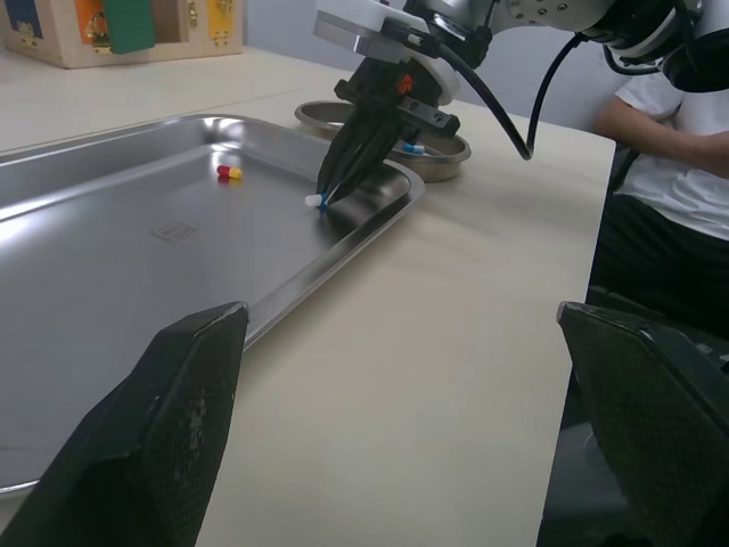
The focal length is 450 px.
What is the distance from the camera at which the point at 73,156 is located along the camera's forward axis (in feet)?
0.93

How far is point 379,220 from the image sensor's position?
261 millimetres

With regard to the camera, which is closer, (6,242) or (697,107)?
(6,242)

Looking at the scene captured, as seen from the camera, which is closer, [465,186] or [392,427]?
[392,427]

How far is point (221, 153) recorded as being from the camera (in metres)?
0.37

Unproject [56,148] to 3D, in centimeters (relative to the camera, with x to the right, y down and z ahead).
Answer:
(-19.3, -7.9, 27.6)

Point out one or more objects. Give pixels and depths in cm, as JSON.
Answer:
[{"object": "white shirt", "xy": [686, 195], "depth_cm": 98.9}]

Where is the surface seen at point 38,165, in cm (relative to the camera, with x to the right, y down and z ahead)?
(-19.6, -6.5, 26.5)

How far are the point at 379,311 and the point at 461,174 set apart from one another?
22.8 cm

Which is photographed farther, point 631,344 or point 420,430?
point 420,430

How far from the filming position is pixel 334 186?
306mm

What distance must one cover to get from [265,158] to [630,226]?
940 millimetres

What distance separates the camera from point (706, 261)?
959mm

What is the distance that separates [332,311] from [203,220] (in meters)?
0.11

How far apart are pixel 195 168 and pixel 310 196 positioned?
9.8 cm

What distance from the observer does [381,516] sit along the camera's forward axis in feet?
0.47

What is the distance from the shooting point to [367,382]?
0.19 metres

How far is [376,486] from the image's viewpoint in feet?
0.49
